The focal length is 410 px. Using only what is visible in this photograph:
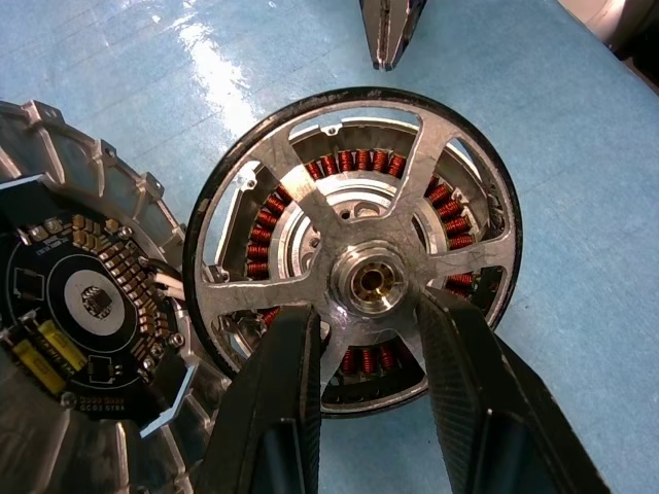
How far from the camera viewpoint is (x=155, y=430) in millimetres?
91

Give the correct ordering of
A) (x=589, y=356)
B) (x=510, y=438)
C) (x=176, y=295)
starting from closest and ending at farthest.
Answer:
(x=510, y=438) < (x=176, y=295) < (x=589, y=356)

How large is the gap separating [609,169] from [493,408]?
14.1cm

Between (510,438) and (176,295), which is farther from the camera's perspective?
(176,295)

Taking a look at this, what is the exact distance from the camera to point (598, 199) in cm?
15.6

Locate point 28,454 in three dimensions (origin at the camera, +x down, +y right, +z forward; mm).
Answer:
(32, -47, 63)

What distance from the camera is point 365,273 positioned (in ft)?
0.315

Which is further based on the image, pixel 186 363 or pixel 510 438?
pixel 186 363

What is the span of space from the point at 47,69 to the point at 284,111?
0.637ft

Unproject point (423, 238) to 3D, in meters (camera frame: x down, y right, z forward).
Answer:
(-0.004, 0.026, 0.114)

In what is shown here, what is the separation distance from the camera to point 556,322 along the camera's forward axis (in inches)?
5.90

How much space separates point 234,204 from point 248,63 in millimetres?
90

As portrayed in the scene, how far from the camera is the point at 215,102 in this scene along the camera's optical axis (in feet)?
0.616

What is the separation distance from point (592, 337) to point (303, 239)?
111mm

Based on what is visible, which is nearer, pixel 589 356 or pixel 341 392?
pixel 341 392

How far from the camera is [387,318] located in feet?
0.332

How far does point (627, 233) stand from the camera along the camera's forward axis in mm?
153

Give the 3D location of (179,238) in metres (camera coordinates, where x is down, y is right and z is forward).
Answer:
(-0.004, -0.047, 0.127)

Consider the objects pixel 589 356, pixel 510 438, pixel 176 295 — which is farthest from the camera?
pixel 589 356

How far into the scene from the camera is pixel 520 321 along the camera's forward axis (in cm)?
15.1

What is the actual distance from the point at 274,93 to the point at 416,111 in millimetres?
112

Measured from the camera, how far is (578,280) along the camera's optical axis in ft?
0.498

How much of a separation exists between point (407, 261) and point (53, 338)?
0.076 metres
